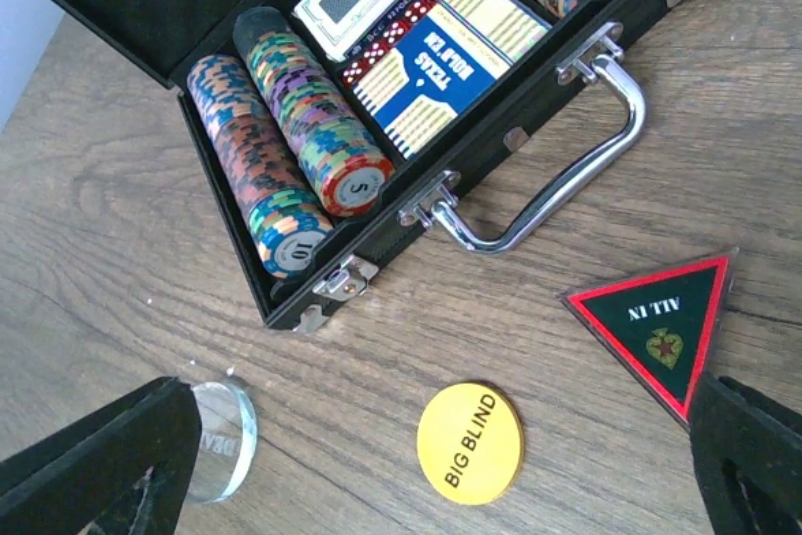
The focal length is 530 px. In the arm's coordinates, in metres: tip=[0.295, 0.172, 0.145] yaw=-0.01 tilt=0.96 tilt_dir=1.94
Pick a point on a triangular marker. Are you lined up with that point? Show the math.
Triangular marker: pixel (656, 318)
Spot straight below the gripper: (601, 436)
Gap right in the image ~ 0.028 m
Gap up in the image ~ 0.040 m
Image right, in the arm's axes = (cos(yaw), sin(yaw)) = (cos(-0.01), sin(-0.01)) = (1.000, -0.010)
Image up, in the arm's axes = (-sin(yaw), cos(yaw)) = (0.010, 1.000)
Move = gap right * image right + gap up * image up = 0.028 * (1.000, -0.010) + 0.040 * (0.010, 1.000) = (0.028, 0.040) m
Target = tip + move = (0.295, 0.172) + (0.028, 0.040) = (0.323, 0.212) m
Distance to move = sqrt(0.028**2 + 0.040**2) = 0.049 m
Lined up (within 0.02 m)? 0.049 >= 0.02, so no
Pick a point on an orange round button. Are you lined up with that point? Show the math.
Orange round button: pixel (471, 438)
Spot straight below the gripper: (601, 436)
Gap right in the image ~ -0.053 m
Gap up in the image ~ -0.001 m
Image right, in the arm's axes = (cos(yaw), sin(yaw)) = (cos(-0.01), sin(-0.01)) = (1.000, -0.010)
Image up, in the arm's axes = (-sin(yaw), cos(yaw)) = (0.010, 1.000)
Move = gap right * image right + gap up * image up = -0.053 * (1.000, -0.010) + (-0.001) * (0.010, 1.000) = (-0.053, 0.000) m
Target = tip + move = (0.295, 0.172) + (-0.053, 0.000) = (0.242, 0.172) m
Distance to move = sqrt((-0.053)**2 + 0.000**2) = 0.053 m
Lined up (within 0.02 m)? 0.053 >= 0.02, so no
